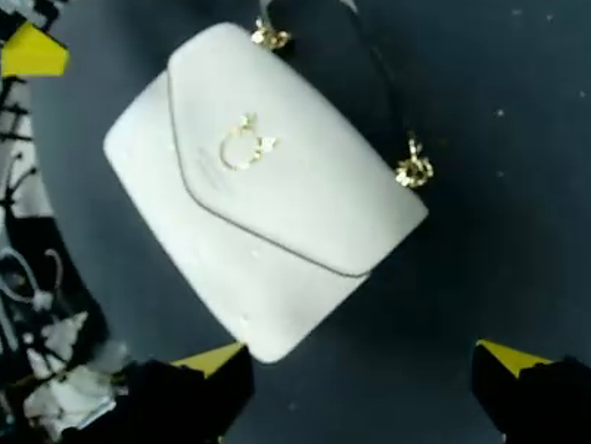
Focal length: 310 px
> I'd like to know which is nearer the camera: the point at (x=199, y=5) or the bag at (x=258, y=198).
the bag at (x=258, y=198)
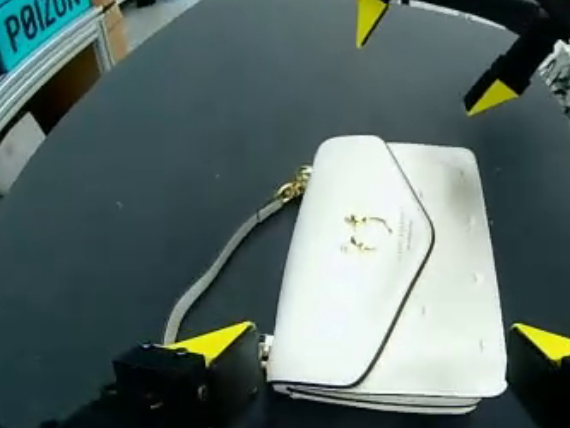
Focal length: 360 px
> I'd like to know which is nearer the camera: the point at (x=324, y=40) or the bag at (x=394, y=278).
the bag at (x=394, y=278)
